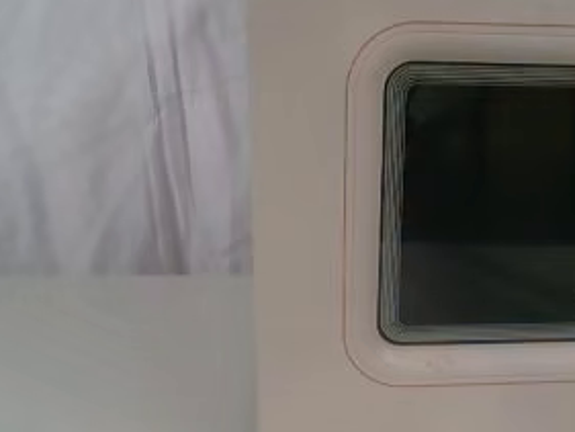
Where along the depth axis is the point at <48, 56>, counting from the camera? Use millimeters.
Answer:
That's 672 millimeters.
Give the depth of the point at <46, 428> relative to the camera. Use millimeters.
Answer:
444 millimeters.
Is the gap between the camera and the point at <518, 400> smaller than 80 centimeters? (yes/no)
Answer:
Yes
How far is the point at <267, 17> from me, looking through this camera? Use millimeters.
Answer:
Close to 310 millimeters.
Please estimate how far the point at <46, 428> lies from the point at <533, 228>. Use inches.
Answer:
Just about 10.9 inches.
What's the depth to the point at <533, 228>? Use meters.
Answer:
0.343 meters from the camera.
